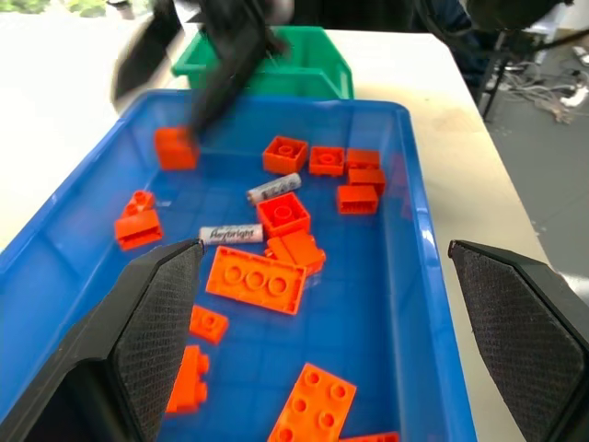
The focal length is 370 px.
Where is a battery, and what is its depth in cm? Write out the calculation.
Position in the image: (285, 184)
Opposite edges: (247, 199), (300, 178)
Size in the image = sqrt((300 - 247)^2 + (199 - 178)^2) = 57 px
Actual size ≈ 4.6 cm
Depth = focal length * actual size / size in the image = 370 * 4.6 / 57 = 29.9 cm
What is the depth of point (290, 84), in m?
0.314
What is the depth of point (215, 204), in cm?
29.2
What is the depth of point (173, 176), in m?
0.316
